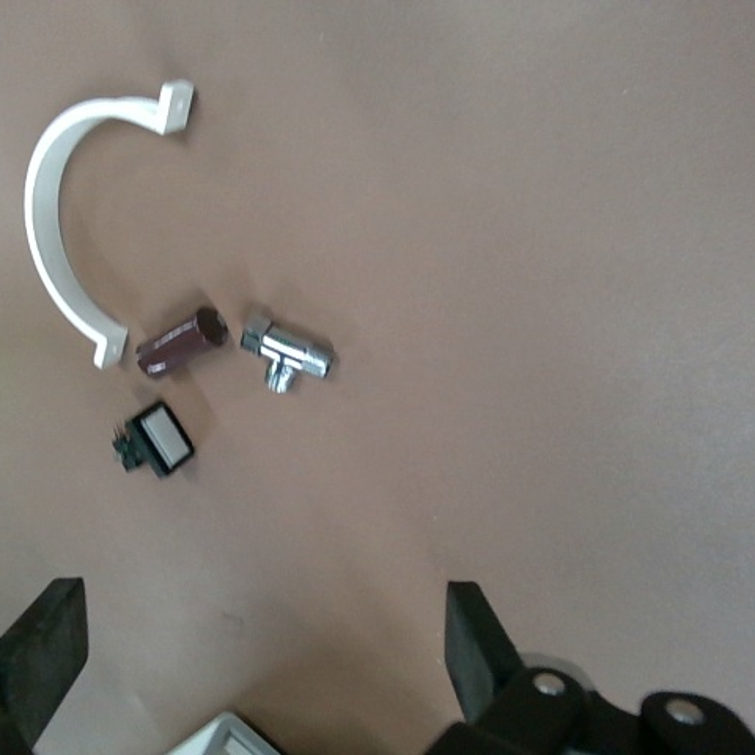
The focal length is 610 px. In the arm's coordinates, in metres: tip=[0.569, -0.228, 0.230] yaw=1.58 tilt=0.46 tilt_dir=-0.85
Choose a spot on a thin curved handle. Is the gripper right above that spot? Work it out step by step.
Thin curved handle: at (164, 117)
Going straight down, the gripper lands at: (421, 349)
Error right in the picture ~ -0.151 m
Error up in the picture ~ 0.133 m
Picture right, in the arm's axes = (cos(yaw), sin(yaw)) = (cos(1.58), sin(1.58)) = (-0.009, 1.000)
Picture up, in the arm's axes = (-sin(yaw), cos(yaw)) = (-1.000, -0.009)
Move = error right * picture right + error up * picture up = -0.151 * (-0.009, 1.000) + 0.133 * (-1.000, -0.009) = (-0.132, -0.152) m
Target = tip + move = (0.569, -0.228) + (-0.132, -0.152) = (0.437, -0.380) m
Length of the move = sqrt((-0.132)**2 + (-0.152)**2) = 0.201 m
Lined up (within 0.02 m)? 0.201 >= 0.02, so no
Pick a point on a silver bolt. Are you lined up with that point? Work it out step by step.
Silver bolt: at (681, 708)
Going straight down, the gripper lands at: (421, 349)
Error right in the picture ~ 0.087 m
Error up in the picture ~ 0.033 m (measured in the arm's xy plane; from this camera angle, the point appears below the landing spot)
Picture right, in the arm's axes = (cos(yaw), sin(yaw)) = (cos(1.58), sin(1.58)) = (-0.009, 1.000)
Picture up, in the arm's axes = (-sin(yaw), cos(yaw)) = (-1.000, -0.009)
Move = error right * picture right + error up * picture up = 0.087 * (-0.009, 1.000) + 0.033 * (-1.000, -0.009) = (-0.034, 0.087) m
Target = tip + move = (0.569, -0.228) + (-0.034, 0.087) = (0.535, -0.141) m
Length of the move = sqrt((-0.034)**2 + 0.087**2) = 0.093 m
Lined up (within 0.02 m)? 0.093 >= 0.02, so no
